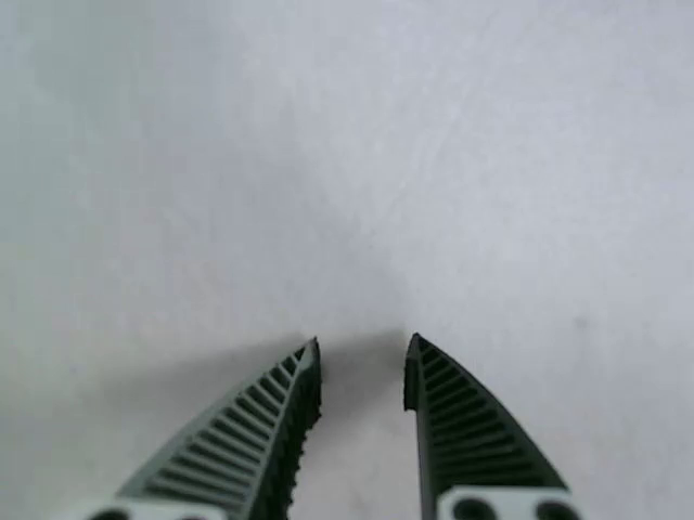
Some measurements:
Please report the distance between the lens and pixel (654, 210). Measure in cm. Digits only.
16
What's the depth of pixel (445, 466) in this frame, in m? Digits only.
0.09
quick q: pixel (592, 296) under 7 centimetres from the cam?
No
